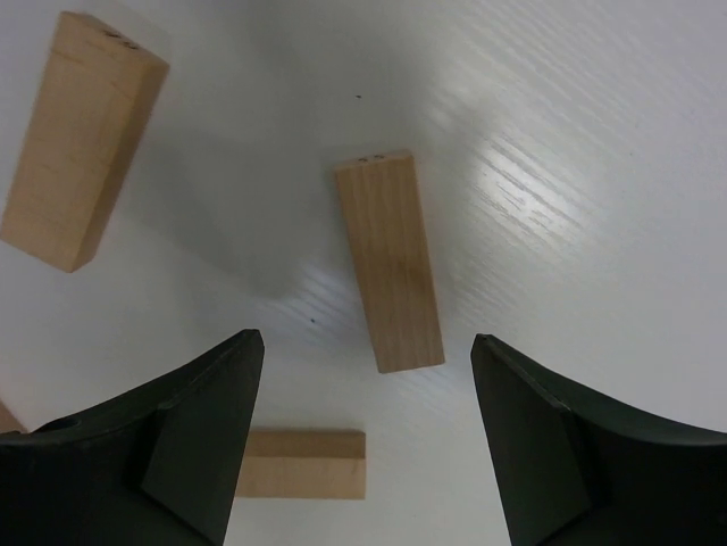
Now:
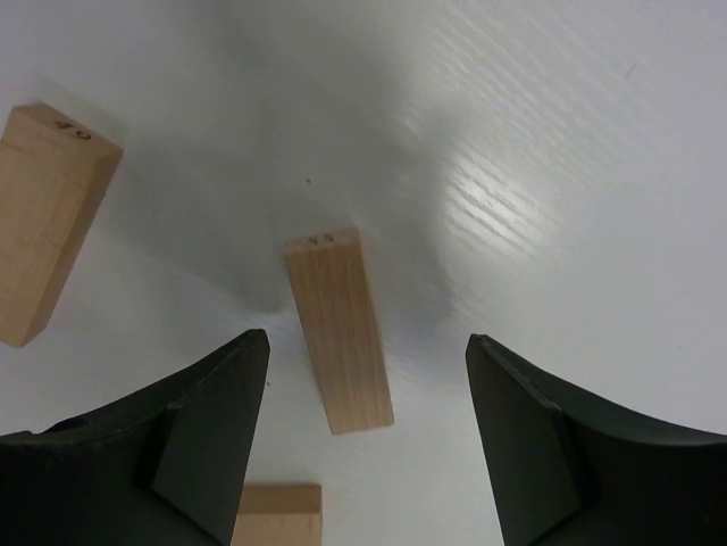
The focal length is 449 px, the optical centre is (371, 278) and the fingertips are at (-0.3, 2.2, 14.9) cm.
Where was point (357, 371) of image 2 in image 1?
[407, 304]
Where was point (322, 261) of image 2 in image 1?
[373, 178]
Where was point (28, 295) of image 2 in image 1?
[78, 216]
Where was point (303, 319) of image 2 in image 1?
[352, 242]
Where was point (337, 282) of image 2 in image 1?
[389, 202]
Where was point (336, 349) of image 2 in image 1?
[386, 279]
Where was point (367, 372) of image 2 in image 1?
[417, 306]
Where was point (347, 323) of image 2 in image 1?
[398, 249]
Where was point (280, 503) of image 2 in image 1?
[323, 448]
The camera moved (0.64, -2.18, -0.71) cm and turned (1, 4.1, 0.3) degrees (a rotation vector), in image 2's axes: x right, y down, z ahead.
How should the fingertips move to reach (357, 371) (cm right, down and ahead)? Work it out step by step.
Same point in image 1: (407, 304)
Lens distortion: small
With the camera's turn undone = (407, 304) rotated by (-1, -4.1, -0.3) degrees = (375, 312)
Shift in y = 312 − 371 = -59 px
Pixels from centre = 312 − 278 = 34 px
Depth = (focal length × move down − pixels from centre × move ahead) ÷ shift = (449 × (-2.18) − 34 × (-0.71)) ÷ (-59) = (-978.82 − (-24.14)) ÷ (-59) = -954.68 ÷ (-59) = 16.2 cm
Right of the camera = (x − centre x) × depth ÷ focal length = (357 − 371) × 16.2 ÷ 449 = -0.5 cm
Down from the camera = (y − centre y) × depth ÷ focal length = (371 − 278) × 16.2 ÷ 449 = 3.4 cm
From the fingertips = (right, down, depth) − fingertips = (-0.5, 3.4, 16.2) − (-0.3, 2.2, 14.9) = (-0.2, 1.2, 1.3) cm
If I closed now, would that point be between the fingertips? maybe
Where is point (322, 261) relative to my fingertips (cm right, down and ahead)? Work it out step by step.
Same point in image 1: (373, 178)
Lens distortion: small
With the camera's turn undone = (373, 178) rotated by (-1, -4.1, -0.3) degrees = (340, 186)
Shift in y = 186 − 261 = -75 px
Pixels from centre = 186 − 278 = -92 px
Depth = (focal length × move down − pixels from centre × move ahead) ÷ shift = (449 × (-2.18) − (-92) × (-0.71)) ÷ (-75) = (-978.82 − 65.32) ÷ (-75) = -1044.14 ÷ (-75) = 13.9 cm
Right of the camera = (x − centre x) × depth ÷ focal length = (322 − 371) × 13.9 ÷ 449 = -1.5 cm
Down from the camera = (y − centre y) × depth ÷ focal length = (261 − 278) × 13.9 ÷ 449 = -0.5 cm
From the fingertips = (right, down, depth) − fingertips = (-1.5, -0.5, 13.9) − (-0.3, 2.2, 14.9) = (-1.2, -2.7, -1.0) cm
If I closed now, would that point be between the fingertips? no
